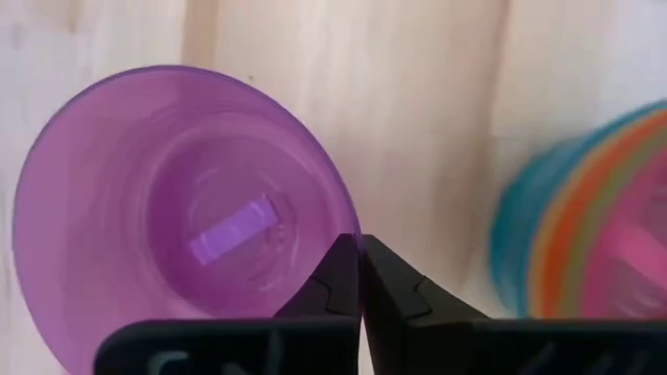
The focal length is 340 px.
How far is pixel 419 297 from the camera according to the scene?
6.6 centimetres

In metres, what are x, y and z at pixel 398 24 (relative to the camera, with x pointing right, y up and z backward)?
(0.030, 0.073, -0.150)

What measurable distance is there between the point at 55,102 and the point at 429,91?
0.169m

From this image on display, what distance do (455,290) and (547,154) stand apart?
73mm

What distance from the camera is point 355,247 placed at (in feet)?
0.309

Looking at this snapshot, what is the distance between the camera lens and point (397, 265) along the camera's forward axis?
82 millimetres

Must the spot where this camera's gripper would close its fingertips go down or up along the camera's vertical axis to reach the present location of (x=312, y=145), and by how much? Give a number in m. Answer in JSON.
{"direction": "up", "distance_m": 0.037}

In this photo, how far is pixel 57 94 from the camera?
151mm

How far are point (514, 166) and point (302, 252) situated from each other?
0.102 metres

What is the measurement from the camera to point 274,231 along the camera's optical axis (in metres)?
0.142

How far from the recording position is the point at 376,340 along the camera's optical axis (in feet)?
0.270

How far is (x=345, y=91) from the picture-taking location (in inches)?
5.92

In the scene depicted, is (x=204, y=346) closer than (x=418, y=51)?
Yes

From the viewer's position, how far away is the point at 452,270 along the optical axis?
0.154 metres

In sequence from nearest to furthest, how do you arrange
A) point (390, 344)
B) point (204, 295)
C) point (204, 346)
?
point (204, 346)
point (390, 344)
point (204, 295)

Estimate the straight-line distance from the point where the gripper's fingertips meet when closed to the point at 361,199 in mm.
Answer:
46

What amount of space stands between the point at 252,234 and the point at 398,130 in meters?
0.078

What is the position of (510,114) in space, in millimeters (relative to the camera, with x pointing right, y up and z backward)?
(82, 34, -154)

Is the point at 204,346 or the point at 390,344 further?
the point at 390,344

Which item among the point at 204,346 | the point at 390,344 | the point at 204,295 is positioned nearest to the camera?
the point at 204,346

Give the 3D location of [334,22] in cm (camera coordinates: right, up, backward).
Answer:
(0.1, 7.4, -14.9)

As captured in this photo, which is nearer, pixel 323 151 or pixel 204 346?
pixel 204 346

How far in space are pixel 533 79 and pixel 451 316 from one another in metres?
0.139

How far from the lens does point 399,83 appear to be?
15.1cm

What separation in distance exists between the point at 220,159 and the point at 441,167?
0.315ft

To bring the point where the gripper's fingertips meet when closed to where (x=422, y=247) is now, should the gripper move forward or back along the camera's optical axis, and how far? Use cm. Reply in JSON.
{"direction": "forward", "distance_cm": 4.5}

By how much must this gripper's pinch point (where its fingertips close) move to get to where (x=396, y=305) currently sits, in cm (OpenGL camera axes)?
(0.2, -0.4, 4.4)
